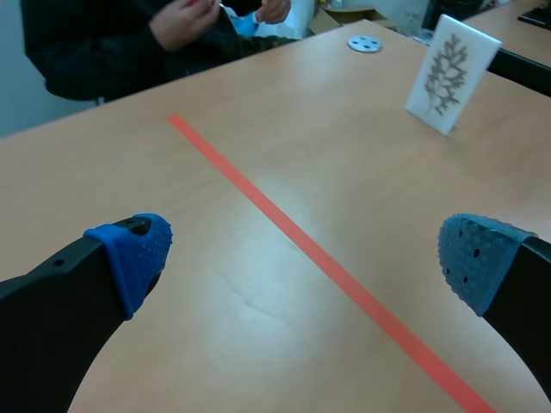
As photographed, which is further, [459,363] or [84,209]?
[84,209]

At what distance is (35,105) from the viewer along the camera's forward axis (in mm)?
893

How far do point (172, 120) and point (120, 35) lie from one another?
0.281 m

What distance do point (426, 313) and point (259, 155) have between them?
28.5 centimetres

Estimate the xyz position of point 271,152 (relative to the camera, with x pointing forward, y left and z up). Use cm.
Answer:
(47.6, 1.0, 8.5)

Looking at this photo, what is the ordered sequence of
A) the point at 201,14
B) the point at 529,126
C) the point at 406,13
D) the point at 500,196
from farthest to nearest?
1. the point at 406,13
2. the point at 201,14
3. the point at 529,126
4. the point at 500,196

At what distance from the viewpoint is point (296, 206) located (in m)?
0.416

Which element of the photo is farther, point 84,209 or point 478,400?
point 84,209

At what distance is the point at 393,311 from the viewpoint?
334 millimetres

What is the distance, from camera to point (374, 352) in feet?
1.012

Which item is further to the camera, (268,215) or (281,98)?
(281,98)

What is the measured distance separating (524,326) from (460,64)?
0.499 meters

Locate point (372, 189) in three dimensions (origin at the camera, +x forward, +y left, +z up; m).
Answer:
(0.439, -0.121, 0.031)

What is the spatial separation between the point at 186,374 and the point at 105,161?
0.306 metres

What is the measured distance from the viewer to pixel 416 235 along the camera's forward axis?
395 millimetres

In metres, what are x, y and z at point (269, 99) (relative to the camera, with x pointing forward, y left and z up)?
(0.558, 0.016, 0.189)

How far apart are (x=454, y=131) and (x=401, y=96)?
11.1cm

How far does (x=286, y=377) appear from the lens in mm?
292

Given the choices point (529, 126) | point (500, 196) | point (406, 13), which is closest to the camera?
point (500, 196)

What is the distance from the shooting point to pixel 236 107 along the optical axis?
54.2 cm

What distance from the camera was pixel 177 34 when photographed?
2.069ft

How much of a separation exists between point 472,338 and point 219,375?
0.783 feet

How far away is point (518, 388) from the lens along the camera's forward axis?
0.962 feet
